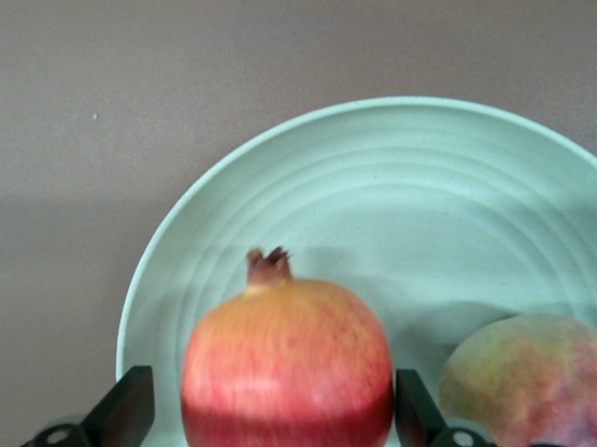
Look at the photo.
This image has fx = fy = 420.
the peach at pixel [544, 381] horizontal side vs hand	Right
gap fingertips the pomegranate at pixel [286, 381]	5.0 centimetres
